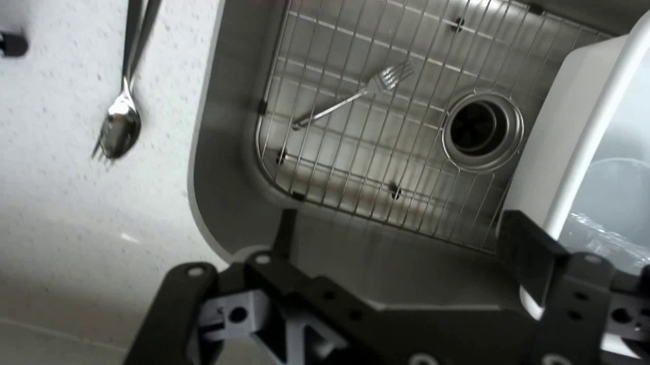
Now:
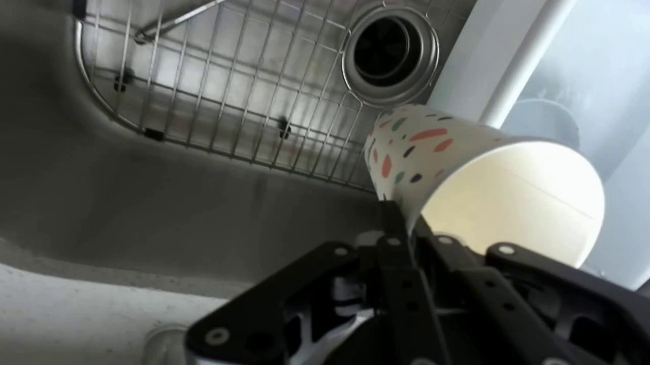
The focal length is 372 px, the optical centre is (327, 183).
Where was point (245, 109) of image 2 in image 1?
[365, 177]
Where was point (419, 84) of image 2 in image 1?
[508, 153]
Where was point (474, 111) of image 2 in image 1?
[562, 163]
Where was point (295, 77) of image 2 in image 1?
[405, 150]
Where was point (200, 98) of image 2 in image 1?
[333, 169]
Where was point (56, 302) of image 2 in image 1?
hidden
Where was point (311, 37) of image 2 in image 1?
[417, 119]
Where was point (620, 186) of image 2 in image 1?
out of view
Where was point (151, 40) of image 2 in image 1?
[304, 128]
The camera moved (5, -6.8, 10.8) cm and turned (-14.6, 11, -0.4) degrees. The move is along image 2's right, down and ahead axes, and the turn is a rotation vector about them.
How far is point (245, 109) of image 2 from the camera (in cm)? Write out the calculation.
Same point in image 1: (365, 177)
Lens distortion: small
With the camera's turn undone = (365, 177) rotated by (14.6, -11, 0.4) degrees = (293, 79)
Shift in x = 293 - 245 = 48 px
Pixels from centre = 293 - 327 = -34 px
Depth = (focal length * move right - pixels from centre * move ahead) / shift = (372 * 5 - (-34) * 10.8) / 48 = (1860 - (-367.2)) / 48 = 2227.2 / 48 = 46.4 cm
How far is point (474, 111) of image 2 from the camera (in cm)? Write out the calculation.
Same point in image 1: (562, 163)
Lens distortion: small
With the camera's turn undone = (562, 163) rotated by (14.6, -11, 0.4) degrees = (480, 72)
Shift in y = 72 - 111 = -39 px
Pixels from centre = 72 - 183 = -111 px
Depth = (focal length * move down - pixels from centre * move ahead) / shift = (372 * (-6.8) - (-111) * 10.8) / (-39) = (-2529.6 - (-1198.8)) / (-39) = -1330.8 / (-39) = 34.1 cm
